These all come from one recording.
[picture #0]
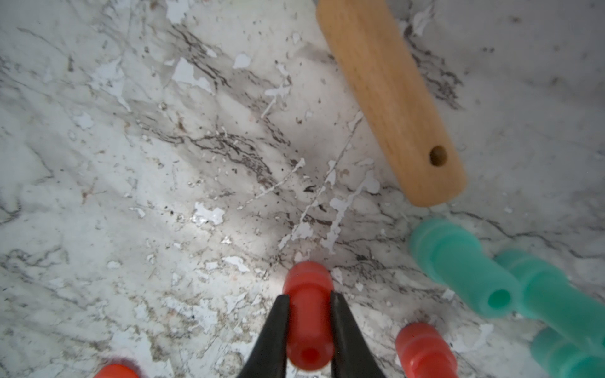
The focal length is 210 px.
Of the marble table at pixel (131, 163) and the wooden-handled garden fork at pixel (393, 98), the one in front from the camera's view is the wooden-handled garden fork.
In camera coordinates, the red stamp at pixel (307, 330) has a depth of 7.5 cm.
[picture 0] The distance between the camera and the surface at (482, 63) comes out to 9.1 cm.
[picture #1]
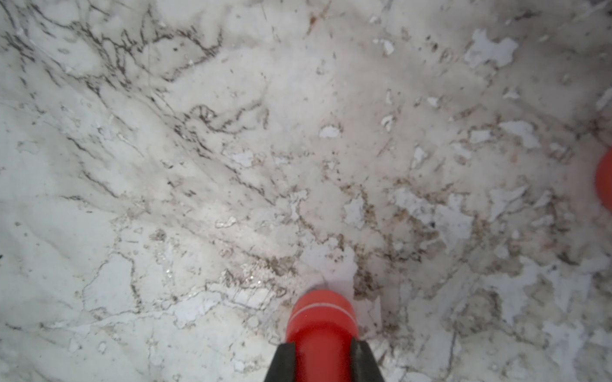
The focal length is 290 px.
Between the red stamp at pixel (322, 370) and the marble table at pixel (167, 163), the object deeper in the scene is the marble table.
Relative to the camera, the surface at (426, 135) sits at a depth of 10.1 cm.
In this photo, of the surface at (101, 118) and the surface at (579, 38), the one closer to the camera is the surface at (579, 38).
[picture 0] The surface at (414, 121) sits 7.2 cm from the camera.
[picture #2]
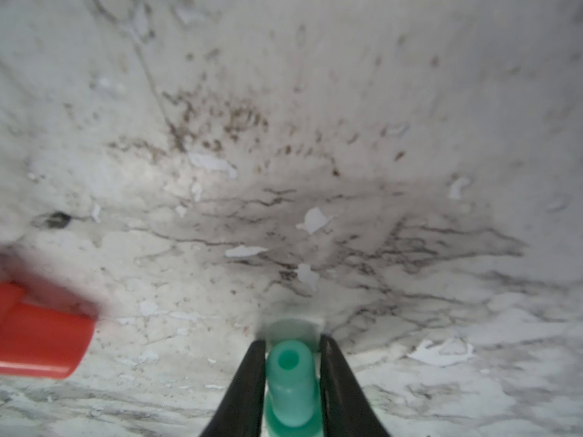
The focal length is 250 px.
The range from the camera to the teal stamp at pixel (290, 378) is 7.5 cm.
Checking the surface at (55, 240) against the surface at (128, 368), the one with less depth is the surface at (55, 240).
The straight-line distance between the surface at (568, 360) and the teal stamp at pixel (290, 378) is 12.4 cm.
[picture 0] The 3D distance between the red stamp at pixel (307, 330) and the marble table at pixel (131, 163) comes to 10.4 cm.
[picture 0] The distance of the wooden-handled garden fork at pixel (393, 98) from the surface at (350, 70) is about 1.8 cm.
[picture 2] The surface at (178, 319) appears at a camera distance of 9.0 cm.
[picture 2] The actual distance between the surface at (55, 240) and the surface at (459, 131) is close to 10.9 cm.
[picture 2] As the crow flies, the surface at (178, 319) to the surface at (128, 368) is 5.3 cm.
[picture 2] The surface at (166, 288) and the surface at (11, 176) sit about 4.8 cm from each other.
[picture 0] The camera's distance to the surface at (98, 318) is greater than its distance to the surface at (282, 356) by 5.0 cm.
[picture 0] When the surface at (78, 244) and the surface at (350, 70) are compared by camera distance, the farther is the surface at (78, 244).
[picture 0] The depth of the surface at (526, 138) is 9.8 cm.
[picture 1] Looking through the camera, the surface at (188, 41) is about 10.9 cm away.
